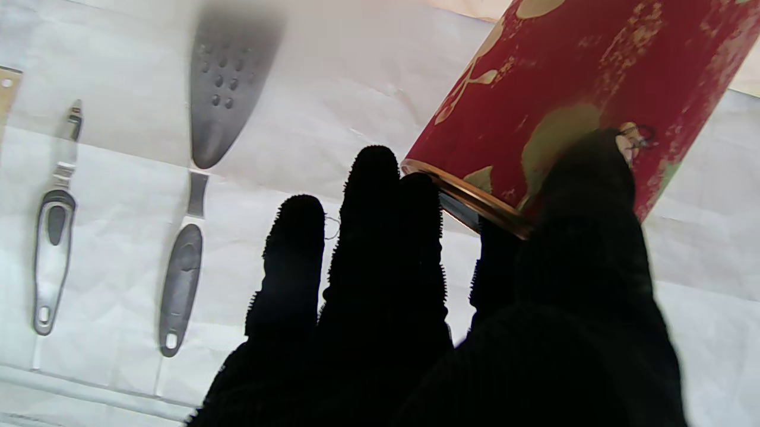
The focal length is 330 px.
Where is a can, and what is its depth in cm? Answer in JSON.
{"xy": [584, 66], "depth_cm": 10.0}
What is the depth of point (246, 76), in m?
0.318
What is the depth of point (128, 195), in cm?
30.1
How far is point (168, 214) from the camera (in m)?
0.304
